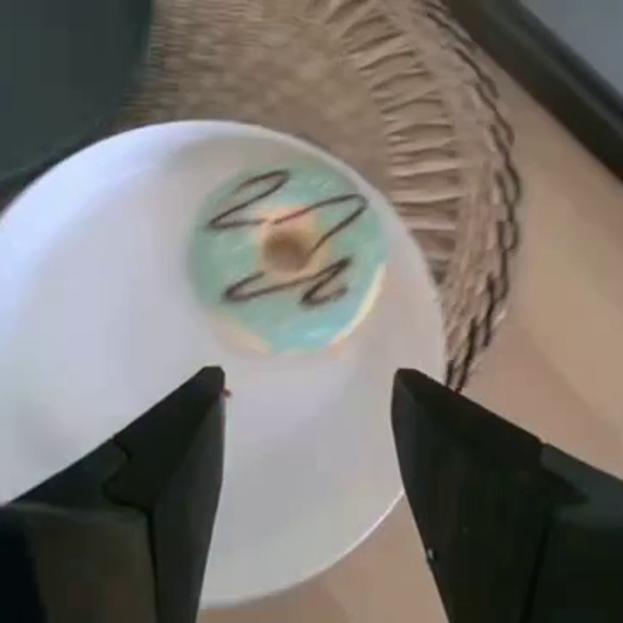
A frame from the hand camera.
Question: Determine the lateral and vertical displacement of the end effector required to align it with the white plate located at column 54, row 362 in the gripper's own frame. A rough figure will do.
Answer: You'd move 10 centimeters left and 5 centimeters down.

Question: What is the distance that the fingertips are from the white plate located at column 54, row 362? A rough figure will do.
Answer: The gap is 16 centimeters.

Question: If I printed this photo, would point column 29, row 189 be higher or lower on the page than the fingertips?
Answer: In the photo, point column 29, row 189 appears higher than the fingertips.

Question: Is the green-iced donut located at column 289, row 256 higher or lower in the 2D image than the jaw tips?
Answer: In the 2D image, the green-iced donut located at column 289, row 256 appears higher than the jaw tips.

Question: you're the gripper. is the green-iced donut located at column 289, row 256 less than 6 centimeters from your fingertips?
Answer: no

